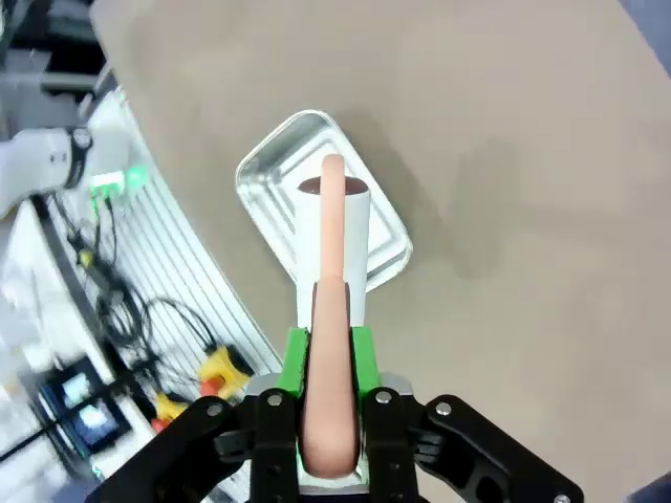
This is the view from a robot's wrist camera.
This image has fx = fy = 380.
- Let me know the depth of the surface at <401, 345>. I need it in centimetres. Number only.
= 42.9
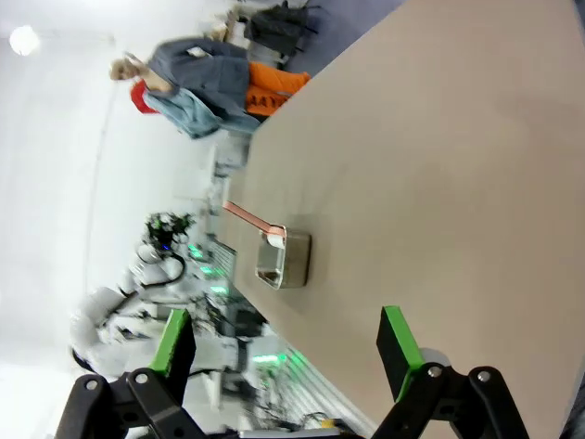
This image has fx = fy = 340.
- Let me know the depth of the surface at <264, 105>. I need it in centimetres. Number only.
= 203.6
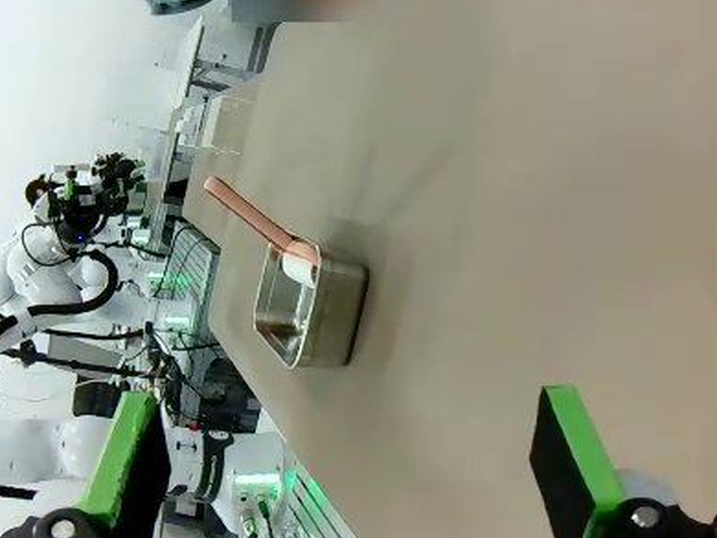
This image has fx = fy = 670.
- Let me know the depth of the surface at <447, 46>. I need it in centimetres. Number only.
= 59.0
